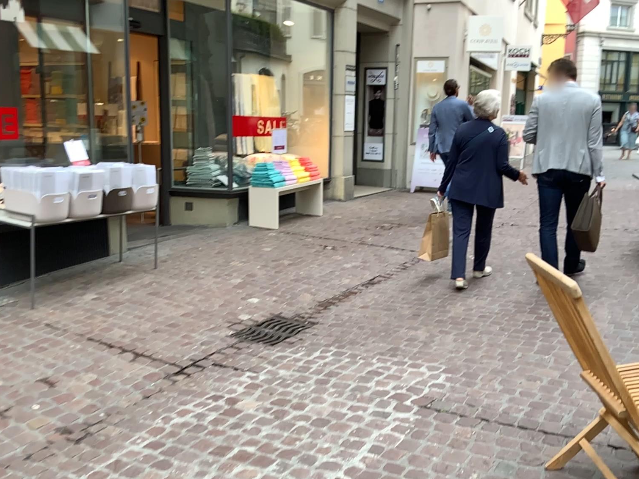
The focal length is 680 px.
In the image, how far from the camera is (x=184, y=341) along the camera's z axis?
441 cm

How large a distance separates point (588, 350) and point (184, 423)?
6.33ft

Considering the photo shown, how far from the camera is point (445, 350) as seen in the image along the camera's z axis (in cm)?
403

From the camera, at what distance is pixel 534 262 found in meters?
2.35

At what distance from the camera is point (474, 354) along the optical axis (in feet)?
12.9

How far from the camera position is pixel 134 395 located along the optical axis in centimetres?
368

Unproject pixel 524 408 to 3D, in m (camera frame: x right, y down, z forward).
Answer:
(0.98, 0.81, 3.21)

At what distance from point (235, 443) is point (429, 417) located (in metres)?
0.91

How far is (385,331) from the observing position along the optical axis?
4.43m

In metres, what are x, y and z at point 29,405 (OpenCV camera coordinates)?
(-1.52, 0.87, 3.59)

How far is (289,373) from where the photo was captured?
3851 millimetres

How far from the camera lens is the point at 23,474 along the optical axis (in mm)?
2927

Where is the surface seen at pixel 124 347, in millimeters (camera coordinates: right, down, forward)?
(-1251, 698, 4374)

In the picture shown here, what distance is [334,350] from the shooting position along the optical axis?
13.6 feet

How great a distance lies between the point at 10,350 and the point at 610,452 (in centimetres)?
352
